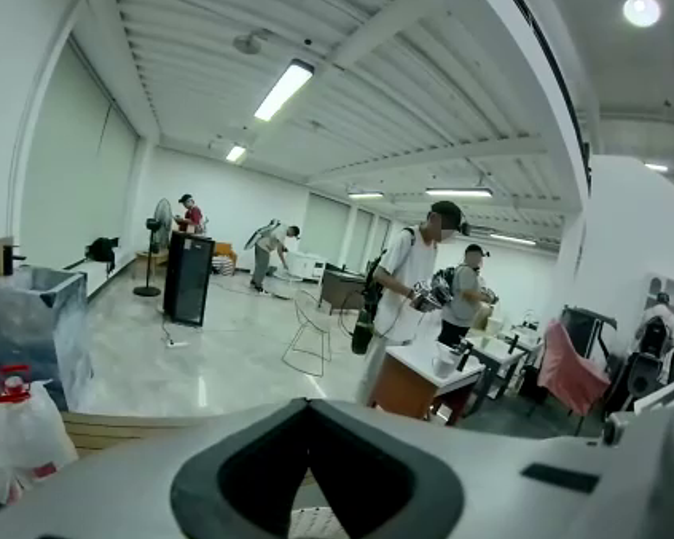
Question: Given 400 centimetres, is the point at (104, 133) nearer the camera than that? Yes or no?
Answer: Yes

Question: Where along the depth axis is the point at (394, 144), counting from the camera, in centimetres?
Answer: About 335.2 centimetres

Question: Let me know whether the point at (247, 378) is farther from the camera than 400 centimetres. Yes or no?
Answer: No

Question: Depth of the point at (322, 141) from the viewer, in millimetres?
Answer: About 3790 millimetres

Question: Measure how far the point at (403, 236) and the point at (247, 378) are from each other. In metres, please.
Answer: About 1.683 metres

